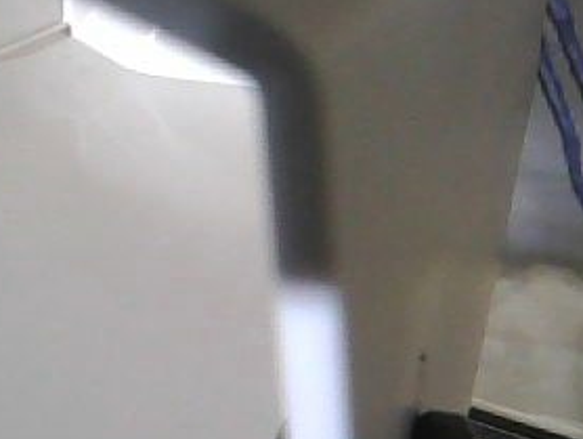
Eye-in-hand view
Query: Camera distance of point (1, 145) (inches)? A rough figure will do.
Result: Depth: 18 inches.
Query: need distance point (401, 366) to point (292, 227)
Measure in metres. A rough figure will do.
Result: Looks like 0.04 metres.
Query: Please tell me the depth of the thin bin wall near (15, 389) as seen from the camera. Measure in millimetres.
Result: Depth: 303 millimetres.
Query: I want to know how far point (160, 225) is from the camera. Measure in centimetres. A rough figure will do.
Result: Roughly 41 centimetres.
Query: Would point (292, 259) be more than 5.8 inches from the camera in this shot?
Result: No
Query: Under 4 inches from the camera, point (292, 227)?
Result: Yes
